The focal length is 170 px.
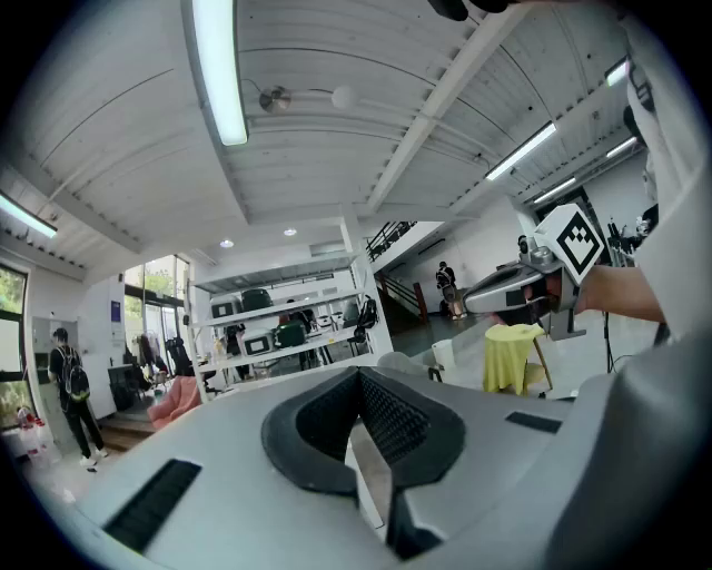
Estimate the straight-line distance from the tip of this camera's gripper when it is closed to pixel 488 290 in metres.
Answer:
0.179

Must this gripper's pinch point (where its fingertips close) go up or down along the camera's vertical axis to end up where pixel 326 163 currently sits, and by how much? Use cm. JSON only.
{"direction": "up", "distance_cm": 145.7}

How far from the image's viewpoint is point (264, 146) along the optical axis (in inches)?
48.45

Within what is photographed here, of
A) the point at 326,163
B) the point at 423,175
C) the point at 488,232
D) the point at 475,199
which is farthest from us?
the point at 488,232

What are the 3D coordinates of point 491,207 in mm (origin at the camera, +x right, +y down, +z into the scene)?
(3346, -1892, 3329)

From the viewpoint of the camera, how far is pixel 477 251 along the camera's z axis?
155.98 inches

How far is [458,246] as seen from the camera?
444.2cm

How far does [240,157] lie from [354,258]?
5.514 feet

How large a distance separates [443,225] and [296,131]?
3.703 m

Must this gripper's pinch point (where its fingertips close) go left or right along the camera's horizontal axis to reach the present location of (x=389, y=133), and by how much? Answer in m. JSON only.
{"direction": "right", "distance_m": 0.347}

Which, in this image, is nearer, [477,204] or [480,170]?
[480,170]

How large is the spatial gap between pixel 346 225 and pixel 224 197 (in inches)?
67.15

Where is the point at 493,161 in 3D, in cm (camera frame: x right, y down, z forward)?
(226.6, -202.2, 196.2)

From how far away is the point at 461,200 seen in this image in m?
3.105

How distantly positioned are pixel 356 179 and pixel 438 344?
2.698 m

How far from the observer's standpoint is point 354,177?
206.5 cm

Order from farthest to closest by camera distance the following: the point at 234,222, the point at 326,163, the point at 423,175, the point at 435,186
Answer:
the point at 435,186 → the point at 423,175 → the point at 234,222 → the point at 326,163

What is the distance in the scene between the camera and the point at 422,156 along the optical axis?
1.856m

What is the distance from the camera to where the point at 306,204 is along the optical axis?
2.352 metres

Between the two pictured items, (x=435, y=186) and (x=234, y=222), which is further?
(x=435, y=186)

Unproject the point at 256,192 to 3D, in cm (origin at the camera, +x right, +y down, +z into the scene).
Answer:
(-127.0, -115.0, 177.7)

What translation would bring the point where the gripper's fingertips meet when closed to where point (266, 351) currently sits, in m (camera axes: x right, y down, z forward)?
(-0.893, 0.612, 1.345)

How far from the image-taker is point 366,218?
2738 mm

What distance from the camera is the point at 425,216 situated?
3.157m

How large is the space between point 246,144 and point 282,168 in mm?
495

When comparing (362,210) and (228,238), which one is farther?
(362,210)

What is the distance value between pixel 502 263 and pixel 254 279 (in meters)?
5.131
